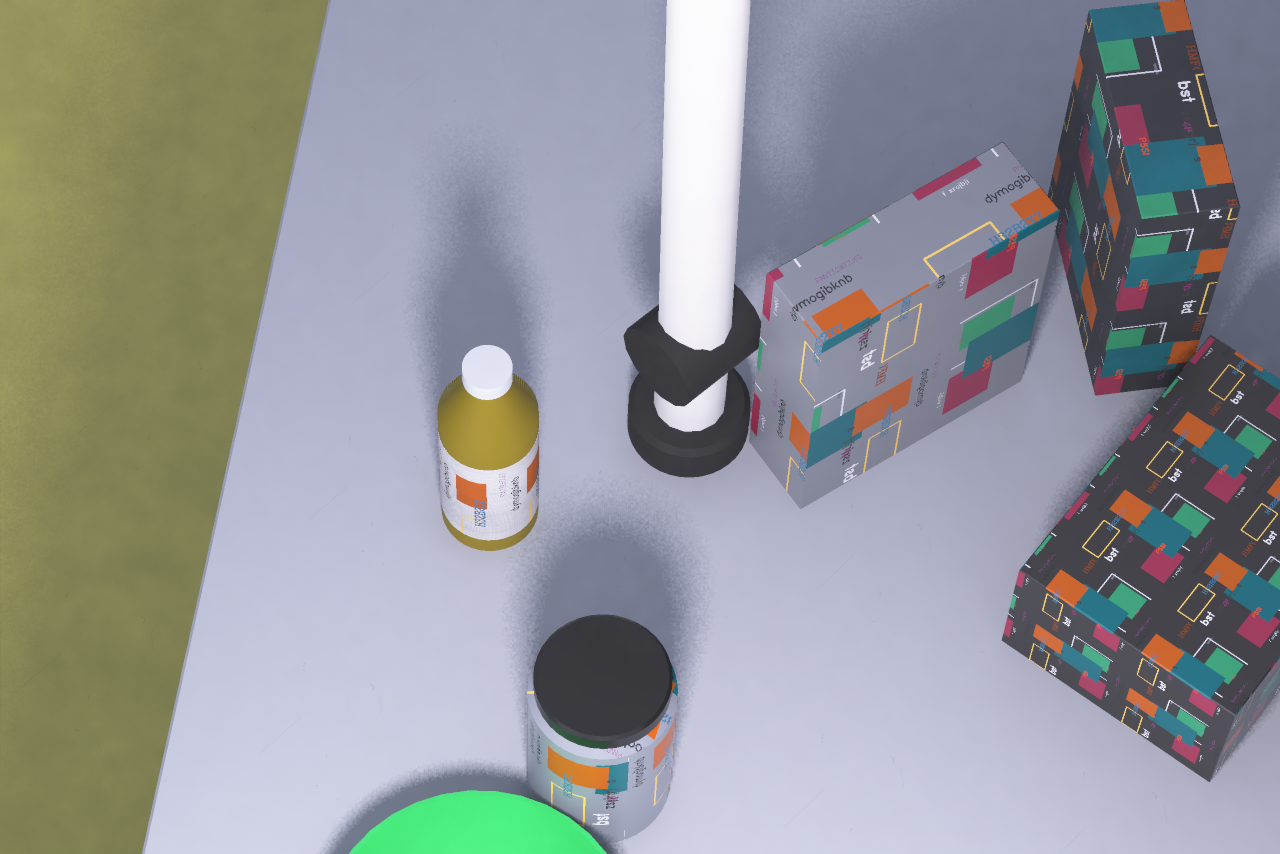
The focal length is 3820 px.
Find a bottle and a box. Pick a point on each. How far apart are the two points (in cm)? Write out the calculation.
Bottle: pixel (489, 452), depth ≈ 228.2 cm
Box: pixel (900, 323), depth ≈ 227.2 cm
Gap in the image plane ≈ 25.7 cm
Depth gap = 228.2 - 227.2 = 1.0 cm
Total distance = √(gap in the image plane² + depth gap²) = √(25.7² + 1.0²) = 25.7 cm
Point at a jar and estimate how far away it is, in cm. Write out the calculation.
Pixel: (602, 725)
Edge pixels: (527, 729), (674, 729)
Size in pixels = 674 - 527 = 147 px
Real size ≈ 8.5 cm
Distance = focal length × real size / size in pixels = 3820 × 8.5 / 147 = 220.9 cm
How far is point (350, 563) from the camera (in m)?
2.387
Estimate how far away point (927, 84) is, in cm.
257.1
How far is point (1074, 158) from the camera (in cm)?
243.2
